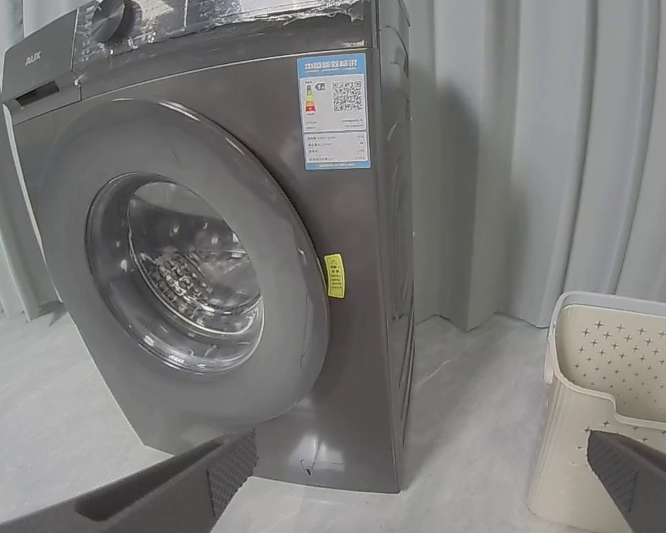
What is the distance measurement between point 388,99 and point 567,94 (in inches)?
25.19

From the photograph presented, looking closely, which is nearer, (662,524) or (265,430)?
(662,524)

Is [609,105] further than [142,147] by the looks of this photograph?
Yes

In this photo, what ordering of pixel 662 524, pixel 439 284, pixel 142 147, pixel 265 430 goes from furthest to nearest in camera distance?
pixel 439 284
pixel 265 430
pixel 142 147
pixel 662 524

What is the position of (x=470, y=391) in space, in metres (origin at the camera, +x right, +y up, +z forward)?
(0.328, -0.312, 0.810)

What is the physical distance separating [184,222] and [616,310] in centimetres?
73.1

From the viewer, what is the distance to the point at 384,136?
35.0 centimetres

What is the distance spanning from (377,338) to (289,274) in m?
0.130

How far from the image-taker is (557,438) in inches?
15.70

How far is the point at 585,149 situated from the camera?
0.749 m

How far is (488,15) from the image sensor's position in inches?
25.33

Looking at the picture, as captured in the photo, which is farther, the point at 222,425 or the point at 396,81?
the point at 222,425

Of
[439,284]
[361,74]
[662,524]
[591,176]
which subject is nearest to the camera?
[662,524]

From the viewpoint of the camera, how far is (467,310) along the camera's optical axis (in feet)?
3.234

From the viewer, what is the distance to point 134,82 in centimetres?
37.0

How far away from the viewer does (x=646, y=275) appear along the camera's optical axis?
2.649ft

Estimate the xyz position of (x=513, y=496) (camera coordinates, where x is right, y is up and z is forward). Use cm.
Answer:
(31.6, -44.0, 54.5)

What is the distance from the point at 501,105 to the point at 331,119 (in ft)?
2.100

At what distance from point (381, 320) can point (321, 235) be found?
0.123 meters

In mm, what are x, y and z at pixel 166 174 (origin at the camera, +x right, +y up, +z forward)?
(-203, 108, 419)

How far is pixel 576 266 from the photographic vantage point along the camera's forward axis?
0.877 m

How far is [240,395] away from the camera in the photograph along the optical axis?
0.559m

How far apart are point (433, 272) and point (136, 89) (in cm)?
85.6
